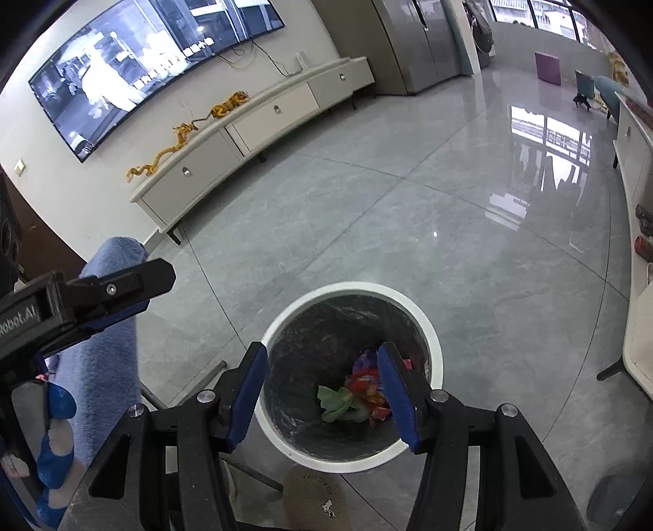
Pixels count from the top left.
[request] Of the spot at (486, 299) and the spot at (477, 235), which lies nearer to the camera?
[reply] the spot at (486, 299)
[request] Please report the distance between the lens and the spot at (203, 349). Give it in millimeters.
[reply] 752 mm
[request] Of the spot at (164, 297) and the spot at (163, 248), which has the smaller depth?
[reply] the spot at (164, 297)
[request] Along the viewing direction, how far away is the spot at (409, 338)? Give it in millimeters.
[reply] 330 mm
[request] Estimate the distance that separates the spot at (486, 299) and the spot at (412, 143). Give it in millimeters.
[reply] 851 mm
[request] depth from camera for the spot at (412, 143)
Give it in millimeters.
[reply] 990 mm
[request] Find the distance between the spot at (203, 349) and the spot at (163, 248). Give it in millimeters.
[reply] 970 mm
